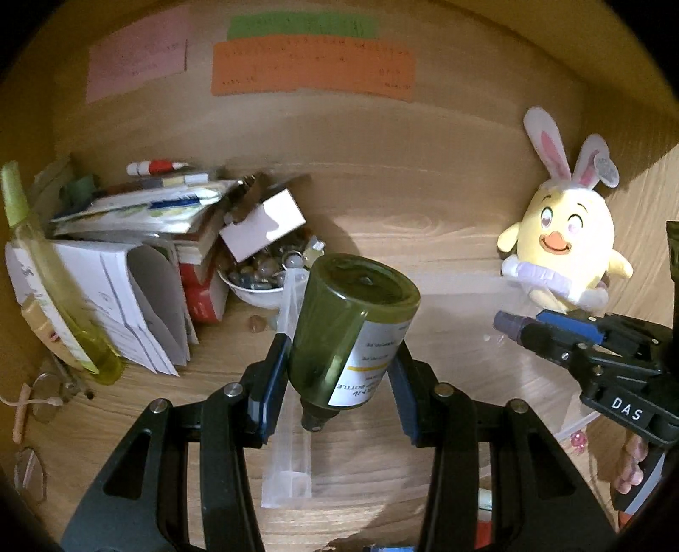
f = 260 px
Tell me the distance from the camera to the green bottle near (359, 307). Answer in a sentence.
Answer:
I'd estimate 7.8cm.
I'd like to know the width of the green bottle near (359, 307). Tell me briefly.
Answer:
Maybe 3.7cm.
